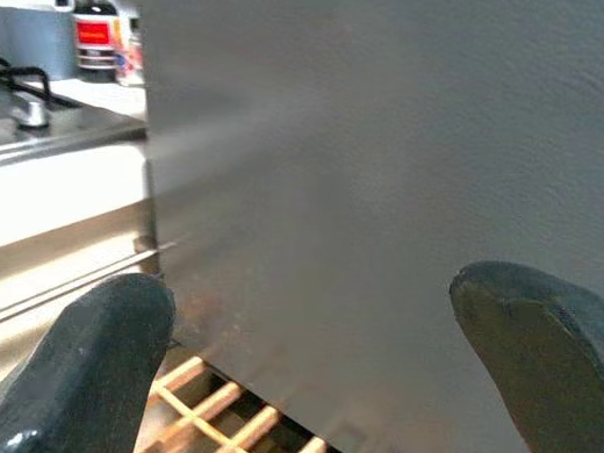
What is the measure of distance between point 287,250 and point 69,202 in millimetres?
169

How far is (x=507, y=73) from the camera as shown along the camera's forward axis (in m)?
0.189

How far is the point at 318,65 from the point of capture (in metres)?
0.240

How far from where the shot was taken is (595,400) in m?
0.065

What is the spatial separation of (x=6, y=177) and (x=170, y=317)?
290 millimetres

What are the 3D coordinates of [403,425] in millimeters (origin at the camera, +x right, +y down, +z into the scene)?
(61, 119, 284)

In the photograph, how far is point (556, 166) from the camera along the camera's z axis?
0.620 feet

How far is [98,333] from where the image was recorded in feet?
0.222

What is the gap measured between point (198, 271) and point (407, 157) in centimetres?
20.3

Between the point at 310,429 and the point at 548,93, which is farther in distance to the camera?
the point at 310,429

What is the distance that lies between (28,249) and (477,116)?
308 mm

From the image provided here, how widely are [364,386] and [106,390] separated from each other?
24.8 cm

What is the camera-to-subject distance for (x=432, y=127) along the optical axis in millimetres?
215

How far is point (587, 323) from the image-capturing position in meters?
0.069

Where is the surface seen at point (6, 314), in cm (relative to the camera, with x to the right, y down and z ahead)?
(-21.6, 6.4, 33.5)

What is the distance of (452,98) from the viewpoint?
205 millimetres

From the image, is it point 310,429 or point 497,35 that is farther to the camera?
point 310,429

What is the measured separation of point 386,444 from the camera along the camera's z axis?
0.299m

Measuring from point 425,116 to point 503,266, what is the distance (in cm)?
13.7

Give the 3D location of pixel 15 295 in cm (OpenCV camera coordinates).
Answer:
(-21.2, 5.1, 34.1)

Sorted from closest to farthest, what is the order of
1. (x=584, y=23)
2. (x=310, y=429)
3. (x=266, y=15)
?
(x=584, y=23) < (x=266, y=15) < (x=310, y=429)

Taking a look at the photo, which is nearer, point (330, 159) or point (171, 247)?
point (330, 159)

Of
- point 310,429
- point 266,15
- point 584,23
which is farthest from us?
point 310,429
